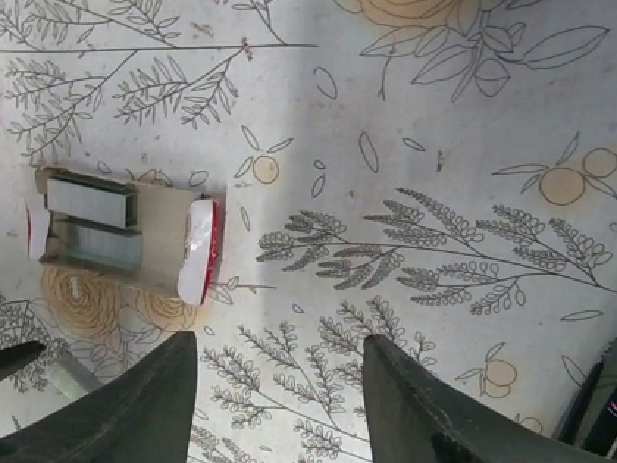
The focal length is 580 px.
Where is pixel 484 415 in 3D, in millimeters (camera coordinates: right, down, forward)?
(28, 29, 90)

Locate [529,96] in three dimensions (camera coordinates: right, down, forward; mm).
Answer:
(60, -37, 162)

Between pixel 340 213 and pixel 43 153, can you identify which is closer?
pixel 340 213

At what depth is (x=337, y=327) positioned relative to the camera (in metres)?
0.20

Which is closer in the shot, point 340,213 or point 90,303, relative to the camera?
point 340,213

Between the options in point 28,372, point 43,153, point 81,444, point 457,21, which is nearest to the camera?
point 81,444

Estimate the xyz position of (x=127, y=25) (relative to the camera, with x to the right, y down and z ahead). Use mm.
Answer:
(-61, -69, 197)

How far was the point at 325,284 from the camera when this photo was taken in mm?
193

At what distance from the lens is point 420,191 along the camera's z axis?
0.581ft

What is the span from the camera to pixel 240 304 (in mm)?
206

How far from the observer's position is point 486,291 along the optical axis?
0.580 feet

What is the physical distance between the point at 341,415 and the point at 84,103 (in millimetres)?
146

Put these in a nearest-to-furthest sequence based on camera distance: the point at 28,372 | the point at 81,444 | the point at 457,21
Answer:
the point at 81,444 < the point at 457,21 < the point at 28,372

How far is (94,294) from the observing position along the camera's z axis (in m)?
0.23

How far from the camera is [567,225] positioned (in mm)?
166

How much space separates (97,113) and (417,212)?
0.12 m

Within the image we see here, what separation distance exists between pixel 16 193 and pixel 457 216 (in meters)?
0.17

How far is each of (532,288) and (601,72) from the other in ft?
0.20

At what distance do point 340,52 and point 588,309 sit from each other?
0.10 m

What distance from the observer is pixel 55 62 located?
0.21 m

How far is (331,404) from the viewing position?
20.2 cm

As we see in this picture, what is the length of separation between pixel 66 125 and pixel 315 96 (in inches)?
3.83

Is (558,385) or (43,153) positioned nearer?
(558,385)
